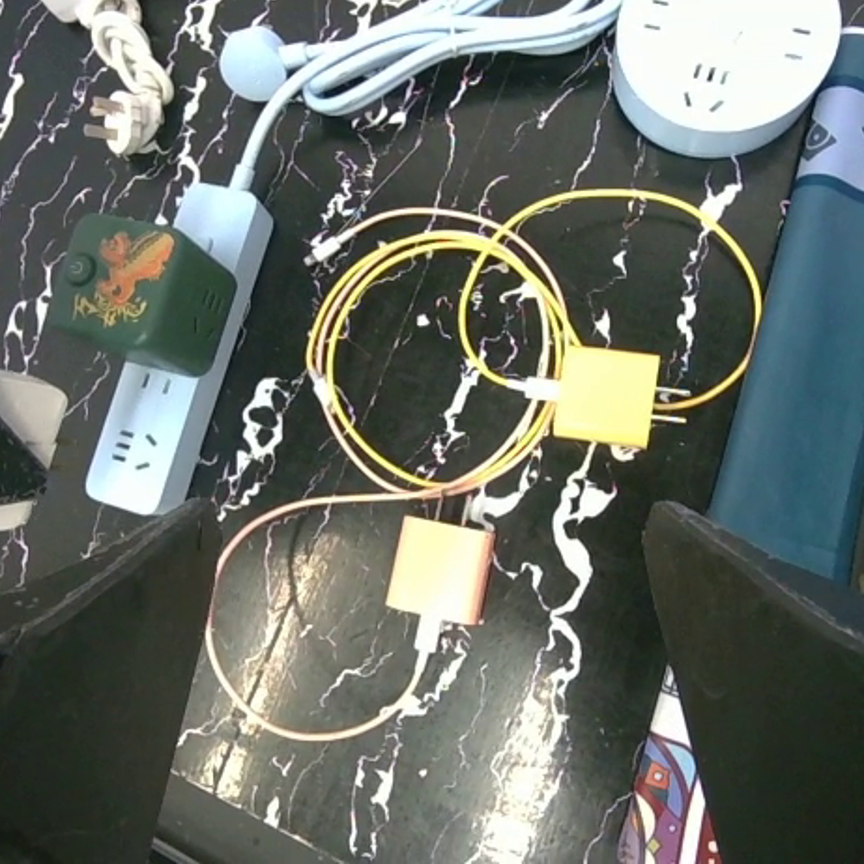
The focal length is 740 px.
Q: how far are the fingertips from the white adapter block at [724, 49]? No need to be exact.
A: 30 cm
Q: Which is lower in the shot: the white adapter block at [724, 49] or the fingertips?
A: the fingertips
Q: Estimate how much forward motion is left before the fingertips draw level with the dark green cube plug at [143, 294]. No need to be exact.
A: 16 cm
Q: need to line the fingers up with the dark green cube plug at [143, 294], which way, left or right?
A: left
